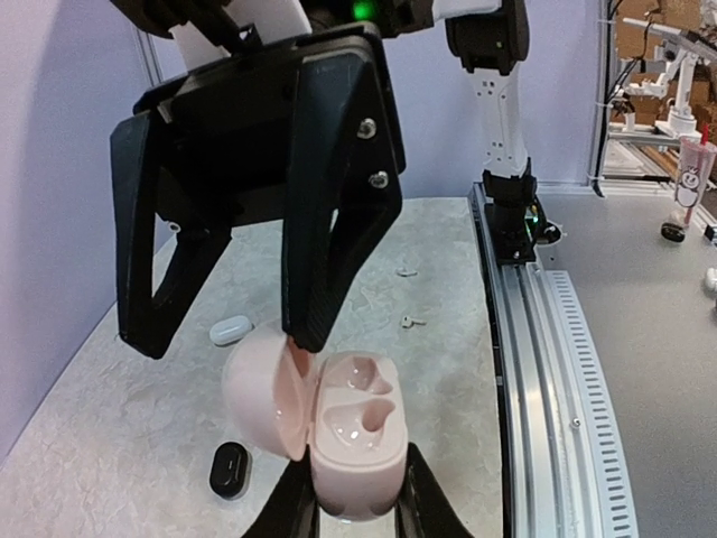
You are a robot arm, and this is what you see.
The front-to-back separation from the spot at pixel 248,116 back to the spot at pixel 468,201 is 26 inches.
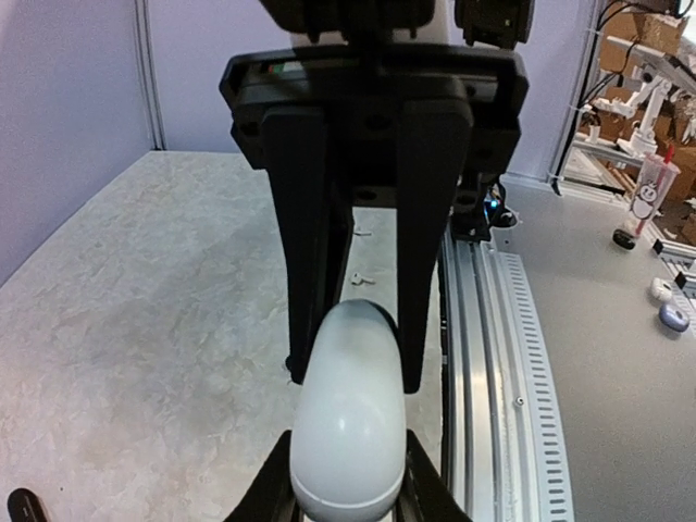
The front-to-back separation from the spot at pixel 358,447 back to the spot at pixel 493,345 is 14 inches.
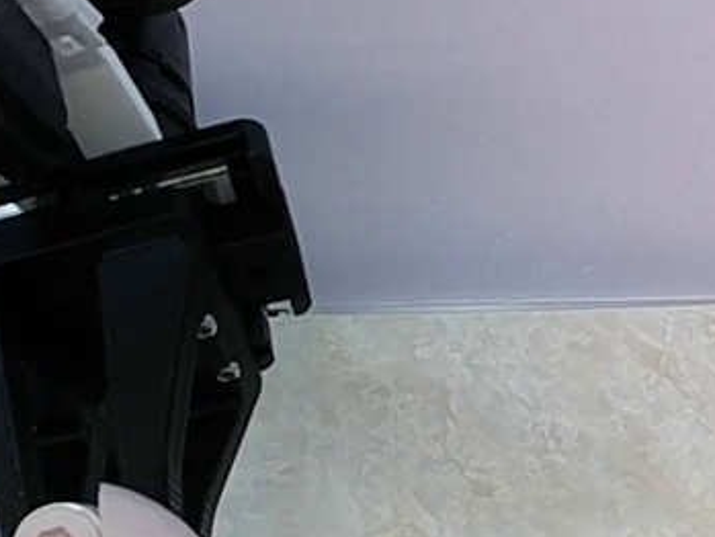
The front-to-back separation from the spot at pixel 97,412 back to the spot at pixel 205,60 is 13 inches.
